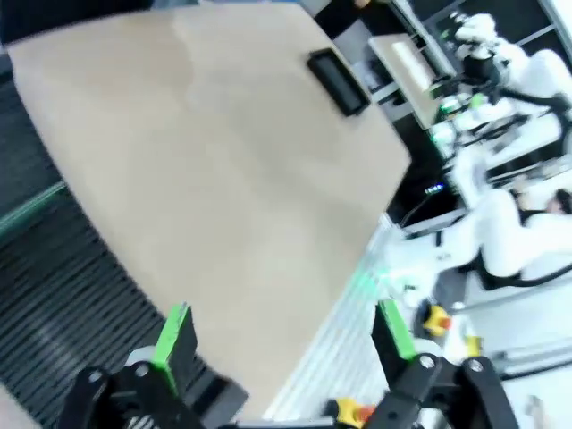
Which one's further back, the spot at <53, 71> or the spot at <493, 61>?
The spot at <493, 61>, by depth.
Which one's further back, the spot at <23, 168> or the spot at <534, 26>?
The spot at <534, 26>, by depth.
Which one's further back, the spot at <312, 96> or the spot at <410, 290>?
The spot at <410, 290>, by depth.
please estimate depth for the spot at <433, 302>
Around 40 inches.
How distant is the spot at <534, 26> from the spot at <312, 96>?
Straight line: 173 inches.
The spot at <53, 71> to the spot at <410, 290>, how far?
Just about 38 inches.
